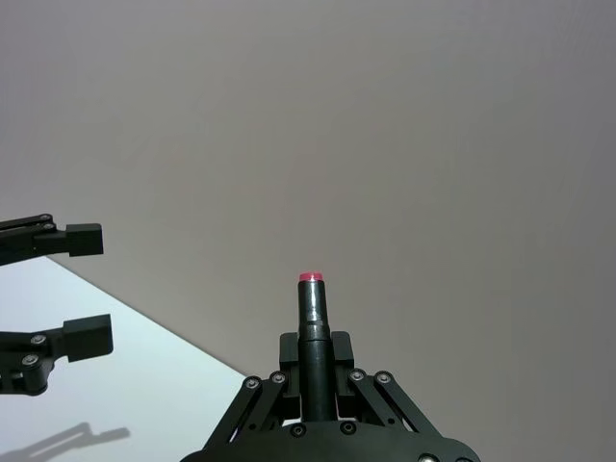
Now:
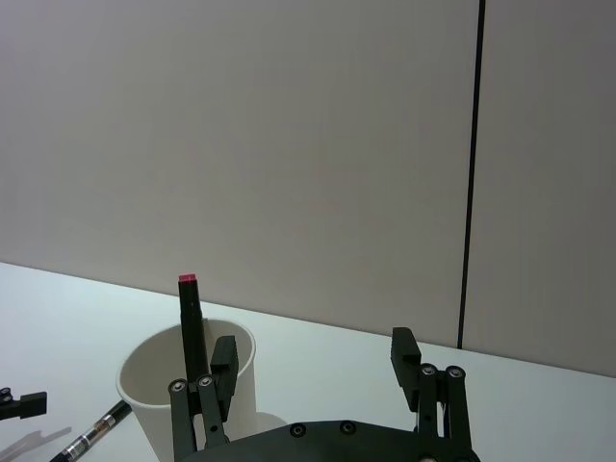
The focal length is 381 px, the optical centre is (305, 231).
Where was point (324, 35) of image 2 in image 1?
[587, 100]
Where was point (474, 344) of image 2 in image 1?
out of view
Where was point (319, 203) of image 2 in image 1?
[464, 316]
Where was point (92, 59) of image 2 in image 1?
[212, 34]
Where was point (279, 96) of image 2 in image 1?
[468, 160]
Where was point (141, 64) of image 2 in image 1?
[275, 58]
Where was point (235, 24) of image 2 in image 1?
[441, 47]
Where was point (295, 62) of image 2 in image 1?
[516, 122]
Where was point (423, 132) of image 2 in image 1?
out of view
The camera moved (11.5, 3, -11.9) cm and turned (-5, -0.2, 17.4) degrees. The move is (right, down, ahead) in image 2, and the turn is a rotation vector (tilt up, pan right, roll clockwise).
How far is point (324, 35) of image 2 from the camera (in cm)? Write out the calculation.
In image 1: (587, 100)
Lens distortion: small
Without the rotation = (587, 100) rotated by (5, 0.2, -17.4) degrees = (542, -22)
Disparity in x = 542 - 324 = 218 px
Pixels from centre = 542 - 305 = 237 px
Depth = (focal length · move right - pixels from centre · move ahead) / disparity = (381 · 11.5 - 237 · (-11.9)) / 218 = (4381.5 - (-2820.3)) / 218 = 7201.8 / 218 = 33.0 cm
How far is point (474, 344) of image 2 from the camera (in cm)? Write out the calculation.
In image 1: out of view, so can't triangulate
Estimated depth ≈ 39.0 cm
